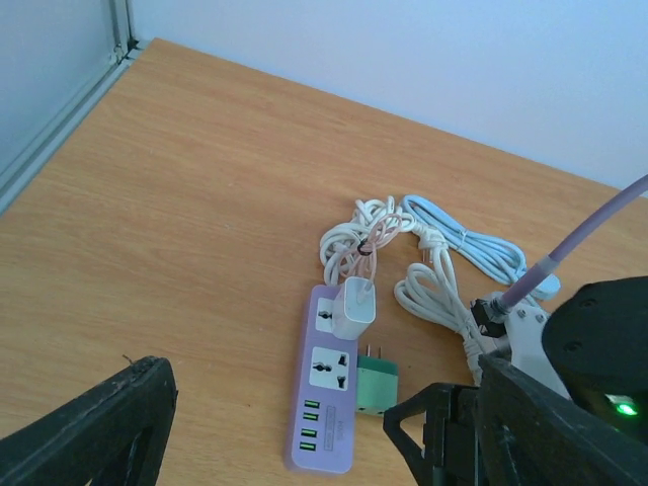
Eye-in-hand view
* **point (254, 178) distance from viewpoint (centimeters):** 48.6
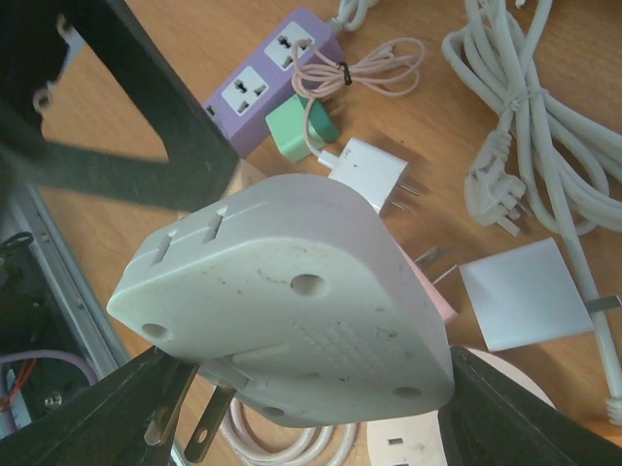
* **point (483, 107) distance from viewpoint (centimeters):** 25.9
